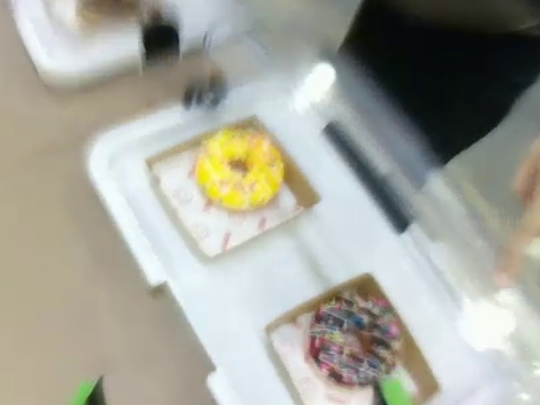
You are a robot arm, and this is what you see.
- What's the z-distance of pixel (x=89, y=126) from the camera? Tell me briefly.
- 540 mm.
- what is distance between pixel (x=6, y=102) and pixel (x=236, y=286)
Tell me briefly.
- Just about 366 mm.
- What distance is there between pixel (x=276, y=390) and pixel (x=257, y=90)? Answer in a sentence.
- I get 350 mm.
